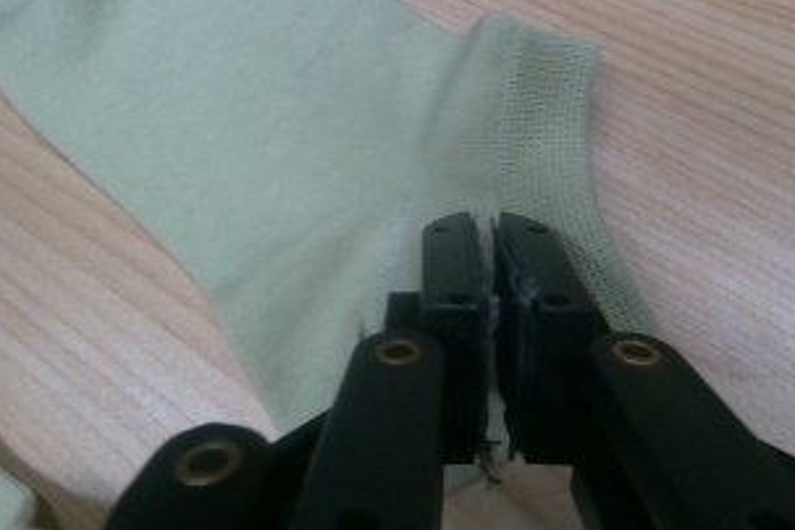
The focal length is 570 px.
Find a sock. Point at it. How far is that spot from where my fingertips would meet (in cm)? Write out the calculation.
Where the fingertips would meet: at (471, 271), depth: about 11.2 cm
Sock: at (289, 122), depth: about 11.4 cm
Ahead = object depth - fingertip depth = 11.4 - 11.2 = 0.2 cm
Right of the fingertips: about -3.6 cm
Down from the fingertips: about -3.0 cm
Distance = sqrt(ahead^2 + right^2 + down^2) = sqrt(0.2^2 + (-3.6)^2 + (-3.0)^2) = 4.7 cm
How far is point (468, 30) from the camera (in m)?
0.132
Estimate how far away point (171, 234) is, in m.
0.125
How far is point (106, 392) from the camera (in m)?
0.117
